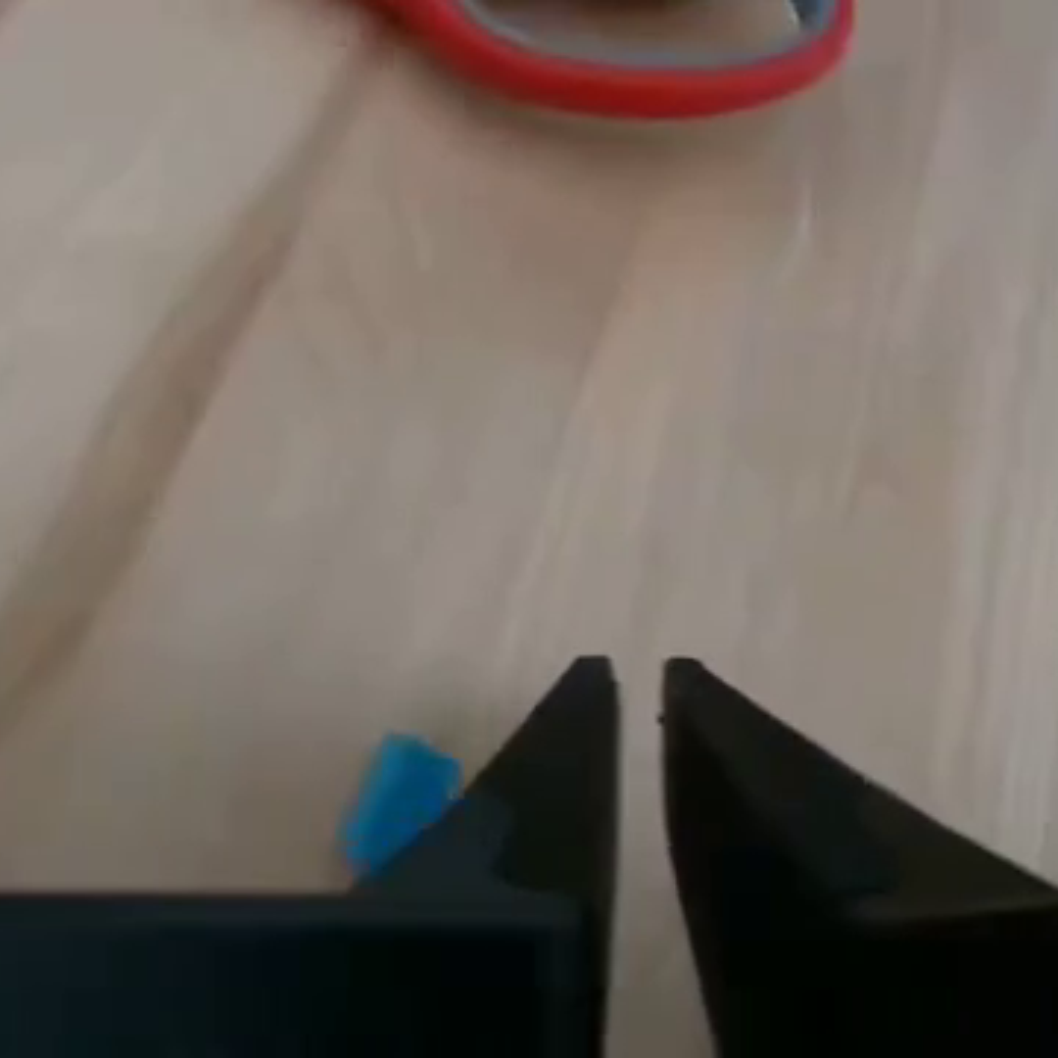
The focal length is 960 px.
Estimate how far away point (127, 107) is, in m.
0.132
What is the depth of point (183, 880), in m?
0.110
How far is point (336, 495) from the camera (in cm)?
12.7
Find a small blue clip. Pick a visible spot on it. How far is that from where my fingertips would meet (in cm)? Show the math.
Where the fingertips would meet: at (631, 694), depth ≈ 10.9 cm
Small blue clip: at (401, 794), depth ≈ 12.0 cm
Ahead = object depth - fingertip depth = 12.0 - 10.9 = 1.1 cm
Right of the fingertips ≈ -2.8 cm
Down from the fingertips ≈ 1.5 cm
Straight-line distance = √(ahead² + right² + down²) = √(1.1² + (-2.8)² + 1.5²) = 3.4 cm
